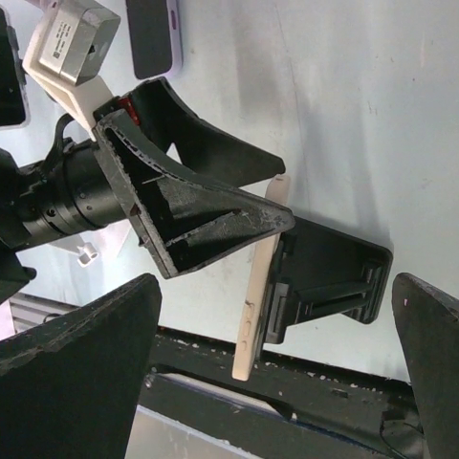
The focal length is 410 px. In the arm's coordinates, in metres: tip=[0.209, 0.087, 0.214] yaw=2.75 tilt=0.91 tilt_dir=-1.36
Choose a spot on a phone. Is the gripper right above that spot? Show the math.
Phone: at (155, 57)
Where the gripper would land: (439, 213)
Gap right in the image ≈ -0.302 m
Gap up in the image ≈ 0.152 m
Image right, in the arm's axes = (cos(yaw), sin(yaw)) = (cos(2.75), sin(2.75)) = (-0.924, 0.382)
Image up, in the arm's axes = (-sin(yaw), cos(yaw)) = (-0.382, -0.924)
Move = gap right × image right + gap up × image up = -0.302 × (-0.924, 0.382) + 0.152 × (-0.382, -0.924) = (0.221, -0.256) m
New position = tip + move = (0.209, 0.087) + (0.221, -0.256) = (0.430, -0.169) m
Length of the move = √(0.221² + (-0.256)²) = 0.338 m
Lined up (within 0.02 m)? 0.338 ≥ 0.02, so no
